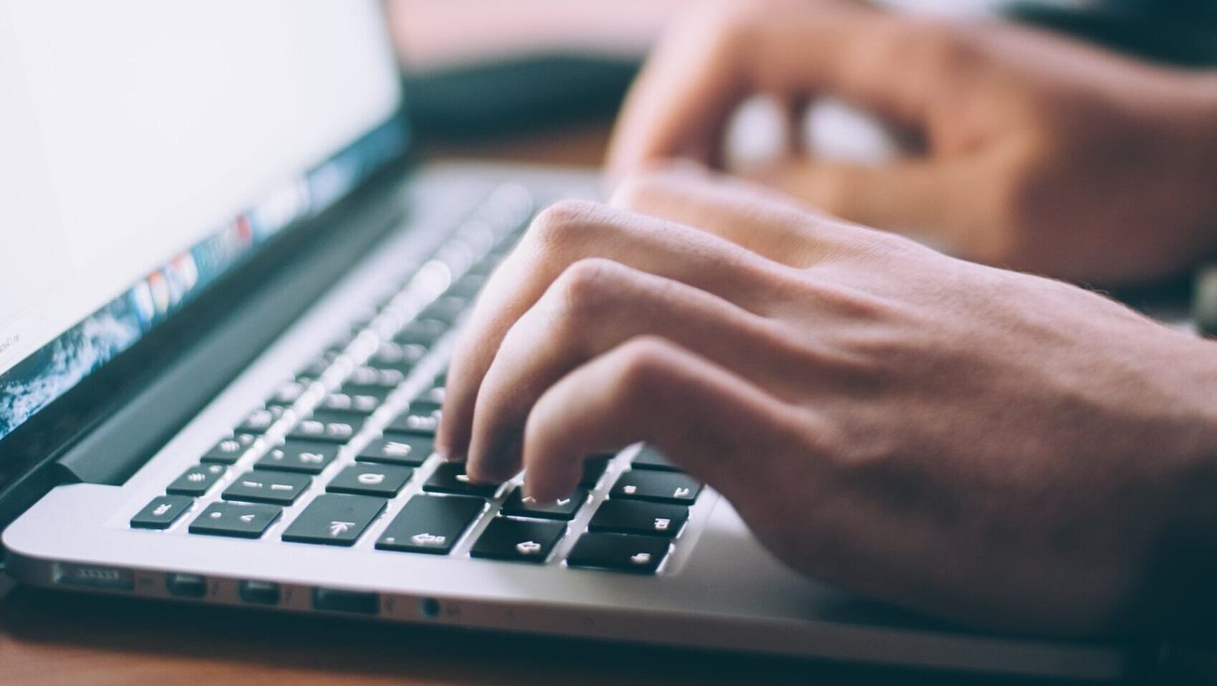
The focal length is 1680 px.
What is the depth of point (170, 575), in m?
0.326
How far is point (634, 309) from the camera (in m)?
0.318
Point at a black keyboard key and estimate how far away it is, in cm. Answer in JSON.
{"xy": [431, 524], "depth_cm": 33.5}
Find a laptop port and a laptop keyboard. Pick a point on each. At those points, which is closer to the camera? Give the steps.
Laptop port: pixel (94, 576), depth ≈ 33.1 cm
Laptop keyboard: pixel (398, 454), depth ≈ 36.5 cm
Compare the depths: 33.1 < 36.5
Closer: laptop port
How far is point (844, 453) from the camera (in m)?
0.307
